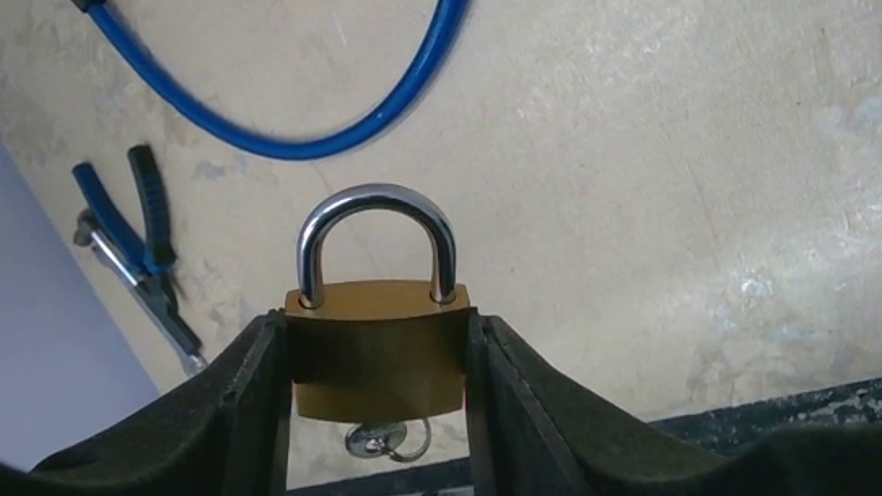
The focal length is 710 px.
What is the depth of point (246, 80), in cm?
45.0
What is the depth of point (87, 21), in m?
0.53
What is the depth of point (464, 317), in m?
0.15
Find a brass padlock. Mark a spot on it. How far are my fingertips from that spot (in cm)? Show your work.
Where the fingertips would meet: at (382, 331), depth ≈ 14.8 cm
Brass padlock: at (376, 330), depth ≈ 14.6 cm
Forward = object depth - fingertip depth = 14.6 - 14.8 = -0.2 cm
Right of the fingertips ≈ -0.1 cm
Down from the fingertips ≈ 0.0 cm
Distance = √(forward² + right² + down²) = √((-0.2)² + (-0.1)² + 0.0²) = 0.2 cm
